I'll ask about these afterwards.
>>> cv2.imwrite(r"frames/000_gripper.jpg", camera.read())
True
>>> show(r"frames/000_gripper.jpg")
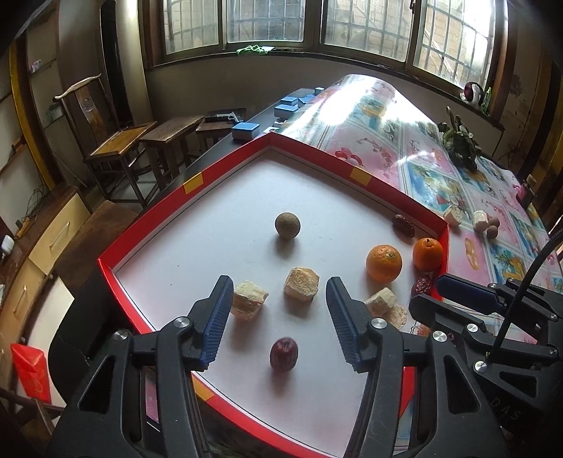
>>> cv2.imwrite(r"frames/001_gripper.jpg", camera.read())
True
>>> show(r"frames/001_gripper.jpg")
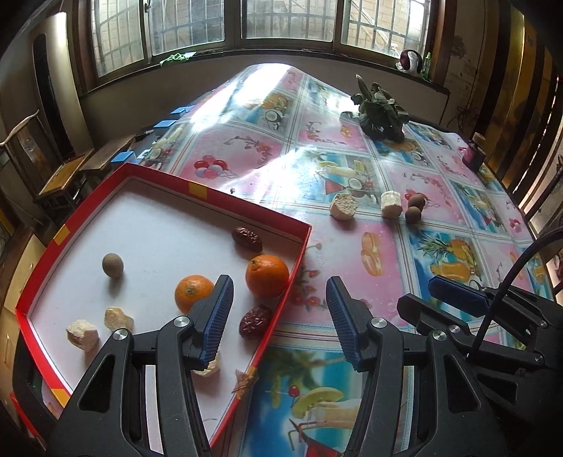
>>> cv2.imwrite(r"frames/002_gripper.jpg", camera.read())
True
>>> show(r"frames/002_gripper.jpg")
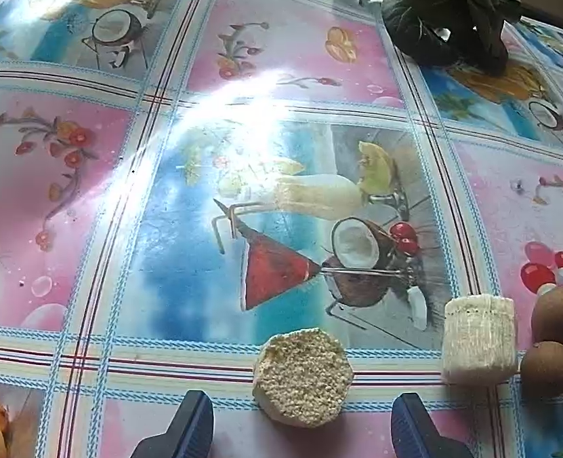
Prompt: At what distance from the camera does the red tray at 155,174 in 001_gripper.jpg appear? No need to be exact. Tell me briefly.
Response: Around 23cm.

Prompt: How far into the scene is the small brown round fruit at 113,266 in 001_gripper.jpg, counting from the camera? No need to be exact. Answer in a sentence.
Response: Its depth is about 15cm.

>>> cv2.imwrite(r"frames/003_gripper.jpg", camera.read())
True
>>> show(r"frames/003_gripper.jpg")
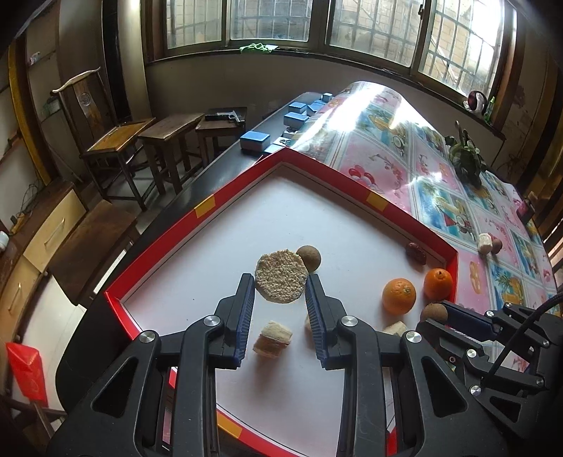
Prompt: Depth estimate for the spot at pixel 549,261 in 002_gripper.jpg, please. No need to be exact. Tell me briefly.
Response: Estimated at 17cm.

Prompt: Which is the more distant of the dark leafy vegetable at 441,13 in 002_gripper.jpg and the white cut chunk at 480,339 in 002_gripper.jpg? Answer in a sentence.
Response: That would be the dark leafy vegetable.

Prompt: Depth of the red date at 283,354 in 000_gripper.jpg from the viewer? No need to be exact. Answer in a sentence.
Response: The red date at 283,354 in 000_gripper.jpg sits about 12cm away.

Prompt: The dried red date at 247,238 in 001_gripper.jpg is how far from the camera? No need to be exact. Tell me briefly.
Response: Estimated at 19cm.

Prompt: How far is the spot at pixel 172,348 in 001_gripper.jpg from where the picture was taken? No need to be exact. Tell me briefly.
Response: 6cm or so.

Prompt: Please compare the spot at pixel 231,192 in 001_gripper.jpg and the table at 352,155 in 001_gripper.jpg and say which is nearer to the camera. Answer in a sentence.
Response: The spot at pixel 231,192 in 001_gripper.jpg is closest.

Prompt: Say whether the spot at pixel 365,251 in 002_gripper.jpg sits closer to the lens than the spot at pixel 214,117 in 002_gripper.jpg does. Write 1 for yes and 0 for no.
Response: 1

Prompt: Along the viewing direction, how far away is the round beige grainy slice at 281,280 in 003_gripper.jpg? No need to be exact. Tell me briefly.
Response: Looks like 11cm.

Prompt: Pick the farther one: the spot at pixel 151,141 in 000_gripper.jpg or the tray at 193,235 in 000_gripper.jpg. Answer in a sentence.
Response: The spot at pixel 151,141 in 000_gripper.jpg, it's more distant.

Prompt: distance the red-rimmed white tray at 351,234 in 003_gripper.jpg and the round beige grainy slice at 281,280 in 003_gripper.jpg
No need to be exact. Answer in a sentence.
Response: They're about 14cm apart.

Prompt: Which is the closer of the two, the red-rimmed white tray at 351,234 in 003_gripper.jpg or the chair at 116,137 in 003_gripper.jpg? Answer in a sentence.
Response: That's the red-rimmed white tray.

